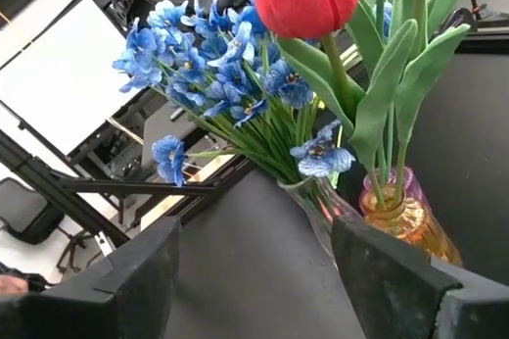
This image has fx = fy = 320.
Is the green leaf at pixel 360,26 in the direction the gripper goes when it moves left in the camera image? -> no
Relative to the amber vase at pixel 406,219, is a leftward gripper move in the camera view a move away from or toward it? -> away from
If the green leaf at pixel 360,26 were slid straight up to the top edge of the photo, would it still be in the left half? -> no
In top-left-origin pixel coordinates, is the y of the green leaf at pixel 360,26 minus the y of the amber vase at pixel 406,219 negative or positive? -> negative
